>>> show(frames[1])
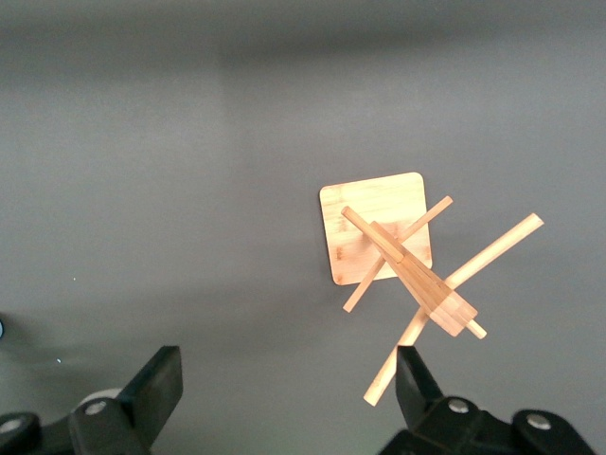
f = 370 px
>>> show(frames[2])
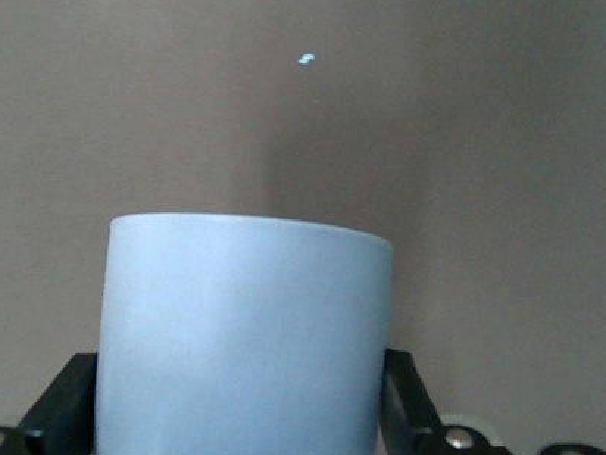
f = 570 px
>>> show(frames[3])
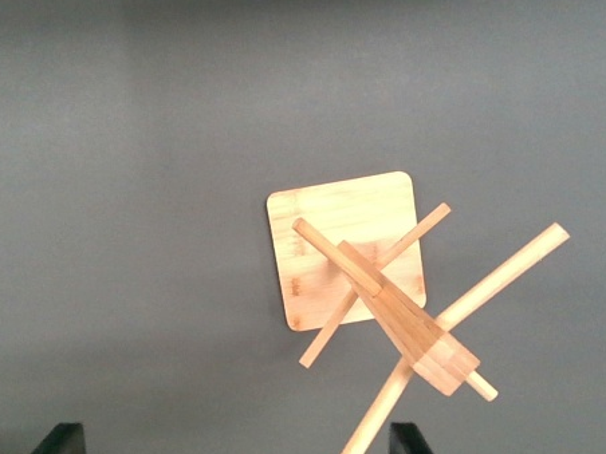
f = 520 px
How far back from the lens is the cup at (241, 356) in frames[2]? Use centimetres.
around 11.5 centimetres
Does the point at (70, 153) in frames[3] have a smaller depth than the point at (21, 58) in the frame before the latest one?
no
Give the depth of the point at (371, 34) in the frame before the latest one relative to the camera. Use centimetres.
around 26.7 centimetres
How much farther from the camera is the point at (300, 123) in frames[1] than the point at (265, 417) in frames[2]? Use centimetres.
44.7 centimetres
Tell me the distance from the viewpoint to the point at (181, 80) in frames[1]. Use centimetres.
around 55.4 centimetres
